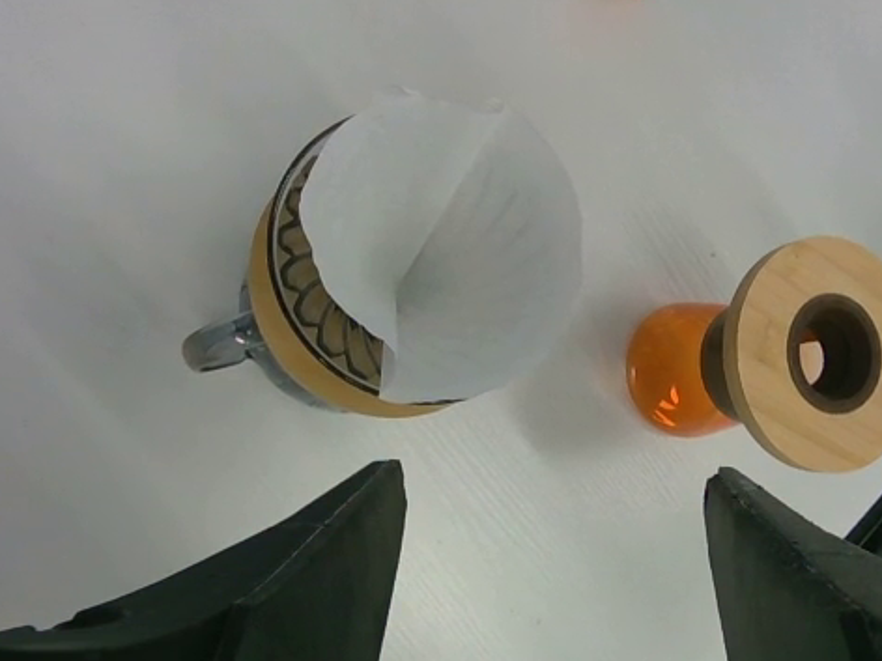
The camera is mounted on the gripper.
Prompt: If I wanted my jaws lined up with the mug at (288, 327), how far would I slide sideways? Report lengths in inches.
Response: left 3.6

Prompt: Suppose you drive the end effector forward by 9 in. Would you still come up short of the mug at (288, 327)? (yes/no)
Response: No

